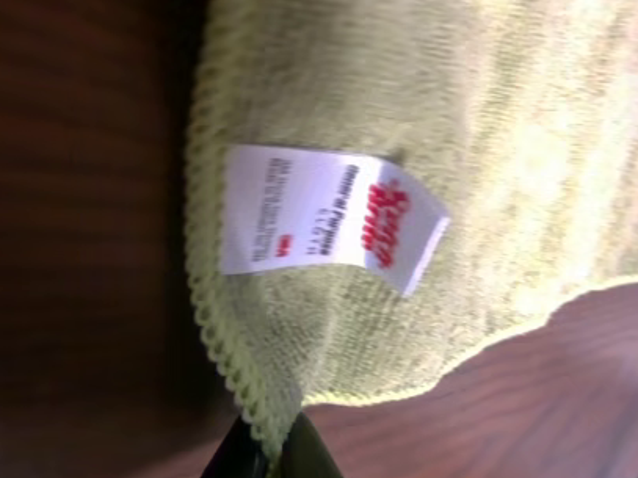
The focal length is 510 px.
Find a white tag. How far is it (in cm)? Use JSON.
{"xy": [325, 207], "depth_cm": 9.4}
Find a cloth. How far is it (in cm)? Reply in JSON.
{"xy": [524, 83], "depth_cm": 12.6}
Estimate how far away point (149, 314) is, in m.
0.08
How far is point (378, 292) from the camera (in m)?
0.11
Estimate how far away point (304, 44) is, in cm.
7.9
